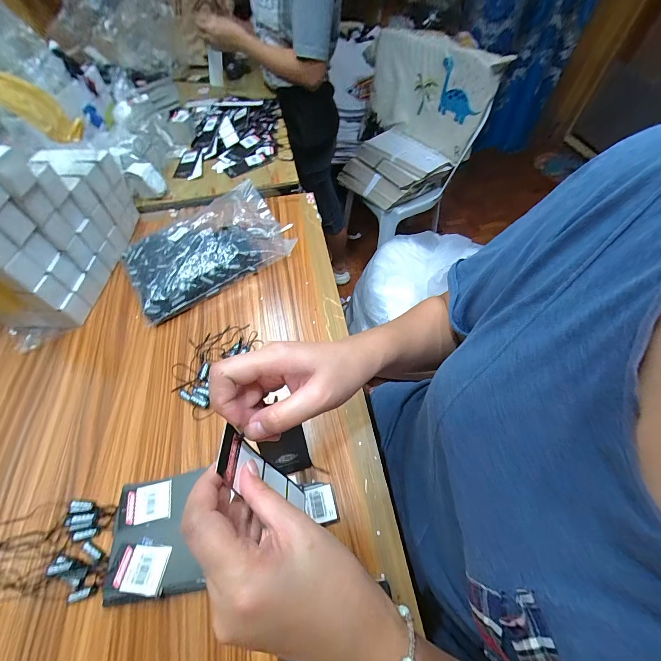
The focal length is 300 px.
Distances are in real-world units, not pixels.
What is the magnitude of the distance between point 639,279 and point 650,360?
0.141 ft

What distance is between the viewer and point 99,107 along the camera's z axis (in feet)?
2.47

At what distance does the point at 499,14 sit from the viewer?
1.77m

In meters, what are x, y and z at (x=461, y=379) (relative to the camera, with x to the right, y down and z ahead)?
(0.109, 0.041, 0.251)

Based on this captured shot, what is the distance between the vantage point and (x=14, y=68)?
0.43 metres

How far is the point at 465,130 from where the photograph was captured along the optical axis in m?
1.24

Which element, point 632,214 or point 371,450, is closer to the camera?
point 632,214

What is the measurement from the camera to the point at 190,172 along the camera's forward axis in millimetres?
682

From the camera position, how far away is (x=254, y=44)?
77.2 cm

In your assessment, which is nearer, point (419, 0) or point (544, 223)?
point (544, 223)

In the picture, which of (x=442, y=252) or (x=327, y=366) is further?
(x=442, y=252)

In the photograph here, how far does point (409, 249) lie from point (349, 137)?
86.9 cm

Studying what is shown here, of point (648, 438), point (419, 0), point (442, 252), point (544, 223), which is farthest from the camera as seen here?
point (419, 0)

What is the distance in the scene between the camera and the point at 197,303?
495 millimetres

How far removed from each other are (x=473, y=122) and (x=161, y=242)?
4.292ft

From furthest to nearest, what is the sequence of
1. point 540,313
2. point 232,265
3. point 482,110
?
point 482,110
point 232,265
point 540,313

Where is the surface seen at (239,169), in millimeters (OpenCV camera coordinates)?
(-211, -373, 698)

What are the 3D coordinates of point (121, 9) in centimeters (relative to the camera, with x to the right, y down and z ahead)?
(-53.9, -82.8, 77.6)

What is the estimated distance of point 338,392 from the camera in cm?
21.0

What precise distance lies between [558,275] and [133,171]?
2.409 feet

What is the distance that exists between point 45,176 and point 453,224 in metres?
2.12

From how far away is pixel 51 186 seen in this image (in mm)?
417

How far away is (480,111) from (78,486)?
1.60 metres
